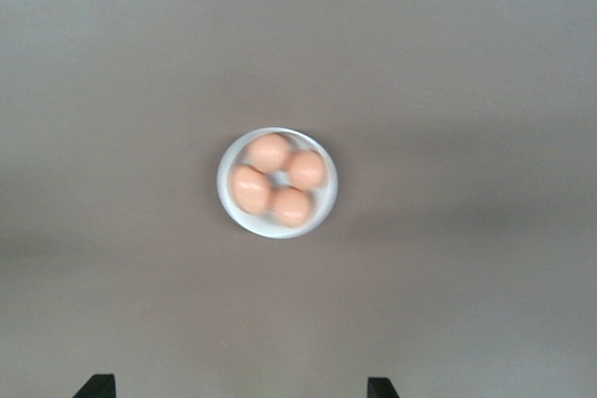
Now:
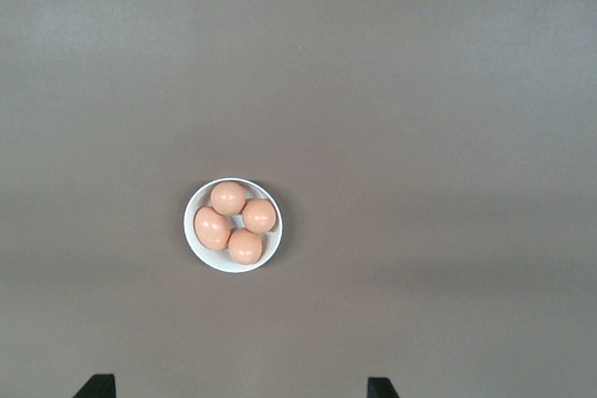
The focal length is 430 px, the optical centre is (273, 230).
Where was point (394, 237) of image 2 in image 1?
[453, 181]
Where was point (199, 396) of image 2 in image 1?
[244, 370]
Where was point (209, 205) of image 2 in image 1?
[246, 162]
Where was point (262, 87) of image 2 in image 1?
[299, 15]
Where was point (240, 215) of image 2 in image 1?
[282, 170]
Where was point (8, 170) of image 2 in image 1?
[4, 142]
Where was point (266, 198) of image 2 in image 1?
[312, 149]
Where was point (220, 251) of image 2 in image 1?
[263, 215]
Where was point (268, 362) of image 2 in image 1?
[316, 328]
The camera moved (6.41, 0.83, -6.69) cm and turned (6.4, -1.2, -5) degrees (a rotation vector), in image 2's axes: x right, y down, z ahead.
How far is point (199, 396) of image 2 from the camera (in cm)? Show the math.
Same point in image 1: (244, 370)
Lens distortion: small
Without the rotation = (244, 370) rotated by (-6.4, 1.2, 5) degrees = (237, 422)
Parallax in x = 237 − 199 = 38 px
Pixels from centre = 237 − 273 = -36 px
Depth = (focal length × move right − pixels from centre × move ahead) ÷ parallax = (430 × 6.41 − (-36) × (-6.69)) ÷ 38 = (2756.3 − 240.84) ÷ 38 = 2515.46 ÷ 38 = 66.2 cm
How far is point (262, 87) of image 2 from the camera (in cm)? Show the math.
Same point in image 1: (299, 15)
Lens distortion: small
Without the rotation = (299, 15) rotated by (-6.4, 1.2, 5) degrees = (322, 75)
Parallax in x = 322 − 262 = 60 px
Pixels from centre = 322 − 273 = 49 px
Depth = (focal length × move right − pixels from centre × move ahead) ÷ parallax = (430 × 6.41 − 49 × (-6.69)) ÷ 60 = (2756.3 − (-327.81)) ÷ 60 = 3084.11 ÷ 60 = 51.4 cm
